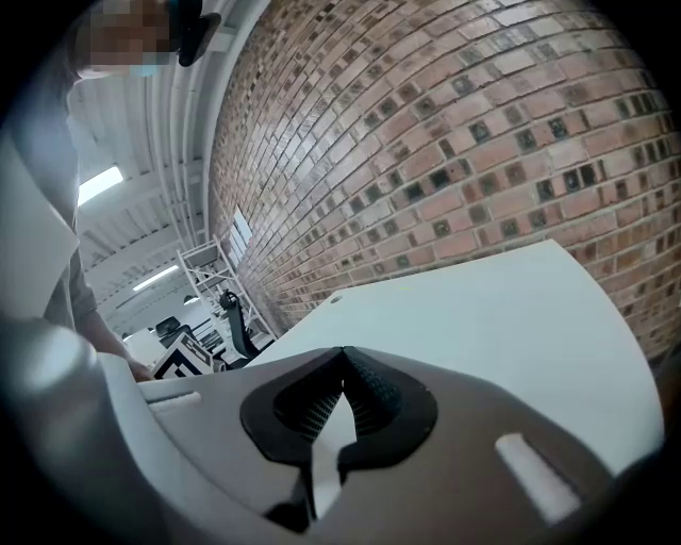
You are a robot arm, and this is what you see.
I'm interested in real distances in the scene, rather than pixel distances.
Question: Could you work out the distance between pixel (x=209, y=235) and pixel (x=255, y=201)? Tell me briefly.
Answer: My estimate is 2861 millimetres.

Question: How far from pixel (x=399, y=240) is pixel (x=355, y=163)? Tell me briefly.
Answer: Roughly 281 millimetres.

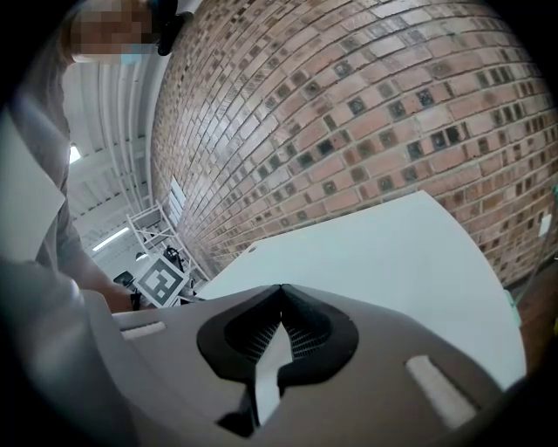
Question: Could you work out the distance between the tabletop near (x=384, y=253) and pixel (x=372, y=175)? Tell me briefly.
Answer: My estimate is 254 millimetres.

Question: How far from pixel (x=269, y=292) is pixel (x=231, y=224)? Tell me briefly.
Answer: Roughly 834 millimetres.

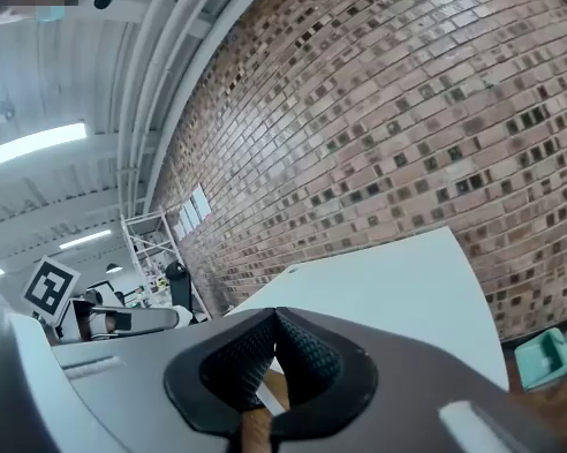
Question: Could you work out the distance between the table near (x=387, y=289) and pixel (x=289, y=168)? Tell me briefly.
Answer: My estimate is 698 millimetres.

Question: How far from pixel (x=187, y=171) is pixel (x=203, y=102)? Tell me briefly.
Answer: Roughly 703 millimetres.

